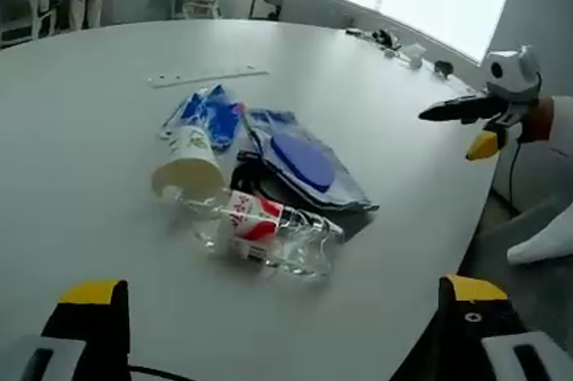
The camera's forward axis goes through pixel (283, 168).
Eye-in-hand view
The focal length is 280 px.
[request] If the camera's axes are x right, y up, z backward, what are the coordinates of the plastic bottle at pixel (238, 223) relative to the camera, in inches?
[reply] [-1.5, -2.1, -9.1]
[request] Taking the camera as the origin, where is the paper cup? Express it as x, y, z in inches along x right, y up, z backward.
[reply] [-3.6, -0.4, -10.3]
